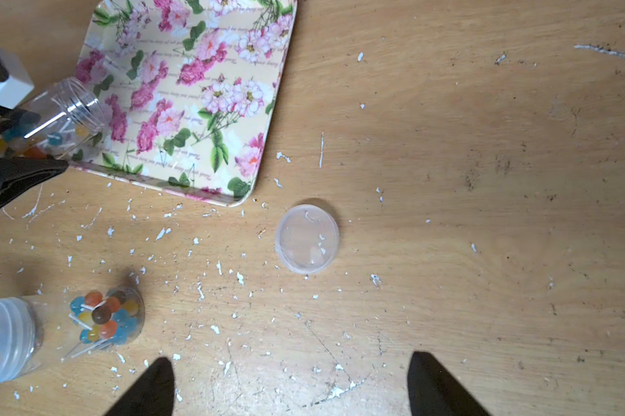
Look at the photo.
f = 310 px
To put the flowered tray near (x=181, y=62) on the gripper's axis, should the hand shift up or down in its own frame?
up
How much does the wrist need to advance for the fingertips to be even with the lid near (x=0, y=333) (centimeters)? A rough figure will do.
9
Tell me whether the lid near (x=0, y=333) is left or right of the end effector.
left
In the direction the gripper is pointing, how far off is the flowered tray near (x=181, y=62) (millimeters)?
321
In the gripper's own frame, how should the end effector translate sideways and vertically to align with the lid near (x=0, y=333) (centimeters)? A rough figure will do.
20 to the left / 9 down
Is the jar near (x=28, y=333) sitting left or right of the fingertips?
left
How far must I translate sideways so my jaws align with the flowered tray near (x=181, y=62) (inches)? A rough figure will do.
5 to the left
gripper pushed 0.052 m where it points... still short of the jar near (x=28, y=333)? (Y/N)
Y
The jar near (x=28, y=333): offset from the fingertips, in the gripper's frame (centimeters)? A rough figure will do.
19 to the left / 10 down / 10 forward
